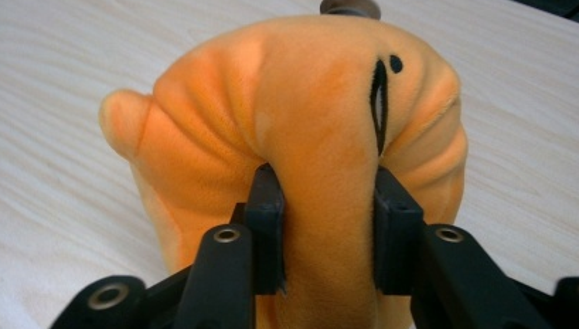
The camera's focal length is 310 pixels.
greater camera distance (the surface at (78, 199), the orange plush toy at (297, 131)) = the surface at (78, 199)
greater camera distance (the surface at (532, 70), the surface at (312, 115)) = the surface at (532, 70)
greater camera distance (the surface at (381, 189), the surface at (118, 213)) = the surface at (118, 213)
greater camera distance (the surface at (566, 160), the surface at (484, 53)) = the surface at (484, 53)
